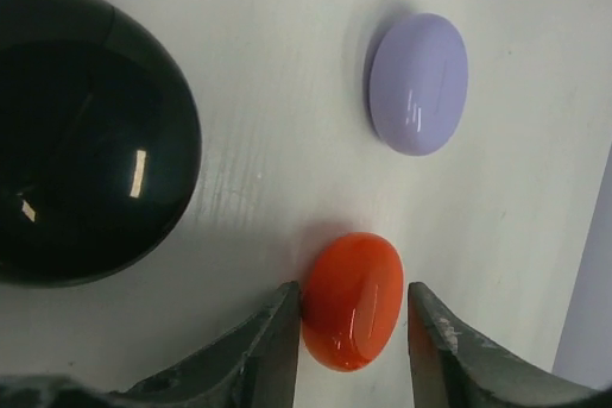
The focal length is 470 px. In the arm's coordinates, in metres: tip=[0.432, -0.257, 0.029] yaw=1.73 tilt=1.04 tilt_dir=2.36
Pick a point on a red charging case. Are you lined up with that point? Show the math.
Red charging case: at (353, 317)
Going straight down, the gripper lands at: (353, 290)
Error right in the picture ≈ -0.006 m
Error up in the picture ≈ -0.005 m
Picture right, in the arm's axes = (cos(yaw), sin(yaw)) = (cos(1.73), sin(1.73)) = (-0.159, 0.987)
Picture up, in the arm's axes = (-sin(yaw), cos(yaw)) = (-0.987, -0.159)
Move = error right × picture right + error up × picture up = -0.006 × (-0.159, 0.987) + (-0.005) × (-0.987, -0.159) = (0.006, -0.005) m
New position = tip + move = (0.432, -0.257) + (0.006, -0.005) = (0.438, -0.262) m
Length of the move = √(0.006² + (-0.005)²) = 0.008 m
Lined up (within 0.02 m)? 0.008 < 0.02, so yes
